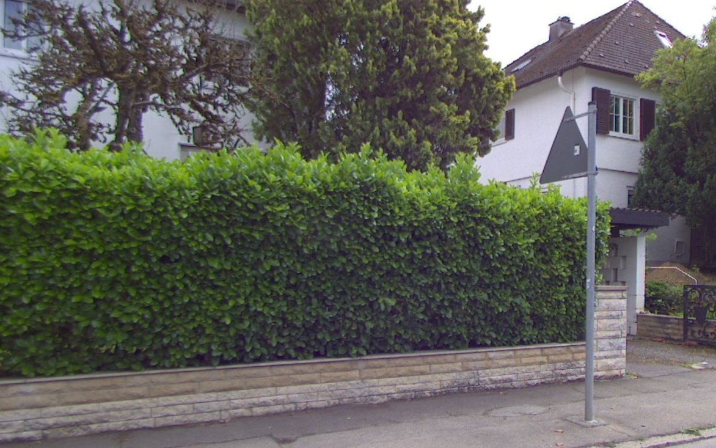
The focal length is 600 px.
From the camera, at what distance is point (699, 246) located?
56.6ft

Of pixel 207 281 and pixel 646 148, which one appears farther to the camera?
pixel 646 148

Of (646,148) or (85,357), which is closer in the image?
(85,357)

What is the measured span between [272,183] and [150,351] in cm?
174

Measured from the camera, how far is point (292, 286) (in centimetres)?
576

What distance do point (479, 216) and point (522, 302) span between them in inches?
47.0

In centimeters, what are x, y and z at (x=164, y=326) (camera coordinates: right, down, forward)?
(-160, 84, 529)

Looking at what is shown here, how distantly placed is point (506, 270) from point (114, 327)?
3.93 meters

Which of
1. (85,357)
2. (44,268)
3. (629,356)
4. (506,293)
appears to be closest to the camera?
(44,268)

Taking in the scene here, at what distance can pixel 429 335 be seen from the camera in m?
6.51

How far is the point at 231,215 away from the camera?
5330mm

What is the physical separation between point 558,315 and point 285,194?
3659 mm

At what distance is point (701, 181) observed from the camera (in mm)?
14393

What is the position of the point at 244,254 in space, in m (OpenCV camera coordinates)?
(-0.96, 0.26, 5.40)

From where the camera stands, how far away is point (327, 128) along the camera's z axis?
10.5 meters

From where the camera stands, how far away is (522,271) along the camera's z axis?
6746mm

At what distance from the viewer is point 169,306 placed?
5299mm

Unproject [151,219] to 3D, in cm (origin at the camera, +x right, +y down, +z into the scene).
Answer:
(-163, -2, 512)

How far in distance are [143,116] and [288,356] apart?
872 cm

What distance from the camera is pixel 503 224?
652 cm

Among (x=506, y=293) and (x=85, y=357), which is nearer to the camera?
(x=85, y=357)

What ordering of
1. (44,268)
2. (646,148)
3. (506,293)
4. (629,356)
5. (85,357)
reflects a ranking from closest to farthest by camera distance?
(44,268) → (85,357) → (506,293) → (629,356) → (646,148)

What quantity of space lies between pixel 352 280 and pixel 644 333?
7.91 metres
